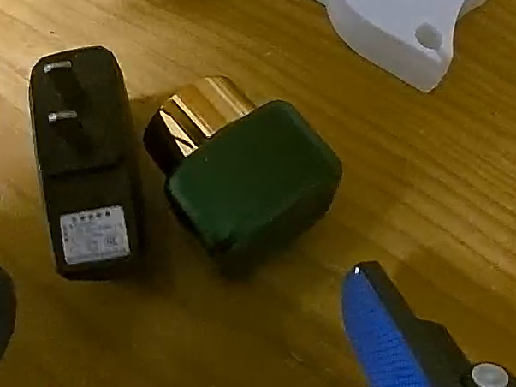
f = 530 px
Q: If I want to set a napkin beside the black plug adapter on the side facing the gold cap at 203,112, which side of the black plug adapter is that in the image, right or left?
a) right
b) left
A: a
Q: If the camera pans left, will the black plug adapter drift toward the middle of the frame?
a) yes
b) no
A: a
